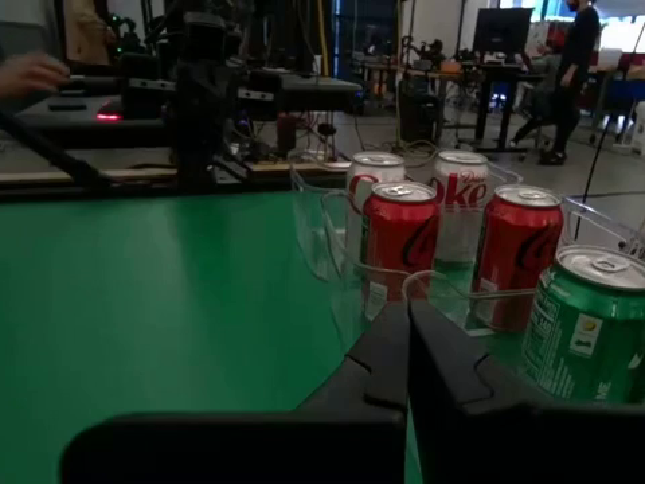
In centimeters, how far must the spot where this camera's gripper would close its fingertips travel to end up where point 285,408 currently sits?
23.3

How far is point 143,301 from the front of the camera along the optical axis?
1.434 ft

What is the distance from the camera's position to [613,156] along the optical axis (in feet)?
14.480

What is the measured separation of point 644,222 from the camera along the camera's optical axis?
2777 mm

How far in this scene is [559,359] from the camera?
0.770 ft

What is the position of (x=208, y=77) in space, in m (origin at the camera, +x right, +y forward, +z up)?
(-0.134, 0.529, 0.195)

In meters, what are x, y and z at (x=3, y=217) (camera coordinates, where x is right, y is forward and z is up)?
(-0.433, 0.623, 0.034)

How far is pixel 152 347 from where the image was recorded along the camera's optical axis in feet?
1.224

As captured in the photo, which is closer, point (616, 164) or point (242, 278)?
point (242, 278)

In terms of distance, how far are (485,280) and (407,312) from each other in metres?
0.306

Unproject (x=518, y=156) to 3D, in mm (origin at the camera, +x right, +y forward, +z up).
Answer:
(1921, 4169, 837)

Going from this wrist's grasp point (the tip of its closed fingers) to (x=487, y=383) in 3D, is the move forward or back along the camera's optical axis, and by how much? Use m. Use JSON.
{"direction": "back", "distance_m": 0.045}

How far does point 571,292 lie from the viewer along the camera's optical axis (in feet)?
0.742

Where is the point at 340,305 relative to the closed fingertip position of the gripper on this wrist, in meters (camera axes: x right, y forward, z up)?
(0.000, 0.314, -0.043)

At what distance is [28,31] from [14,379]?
3.825 m

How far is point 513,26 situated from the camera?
4.028 metres

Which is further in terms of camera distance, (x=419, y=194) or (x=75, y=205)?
(x=75, y=205)

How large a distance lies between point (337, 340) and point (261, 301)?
96mm

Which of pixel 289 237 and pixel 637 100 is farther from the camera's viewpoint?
pixel 637 100

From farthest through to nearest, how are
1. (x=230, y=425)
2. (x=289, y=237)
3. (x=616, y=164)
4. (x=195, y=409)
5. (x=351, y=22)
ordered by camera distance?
(x=351, y=22) > (x=616, y=164) > (x=289, y=237) > (x=195, y=409) > (x=230, y=425)

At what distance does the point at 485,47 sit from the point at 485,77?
31.8cm

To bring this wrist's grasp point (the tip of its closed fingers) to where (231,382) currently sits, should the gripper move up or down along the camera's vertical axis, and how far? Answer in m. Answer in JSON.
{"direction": "down", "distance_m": 0.088}

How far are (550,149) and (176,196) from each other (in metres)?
4.314

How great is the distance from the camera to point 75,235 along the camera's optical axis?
0.569 m

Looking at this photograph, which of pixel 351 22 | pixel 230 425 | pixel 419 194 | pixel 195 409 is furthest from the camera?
pixel 351 22

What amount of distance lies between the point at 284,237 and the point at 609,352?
418 millimetres

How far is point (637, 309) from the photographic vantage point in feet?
0.704
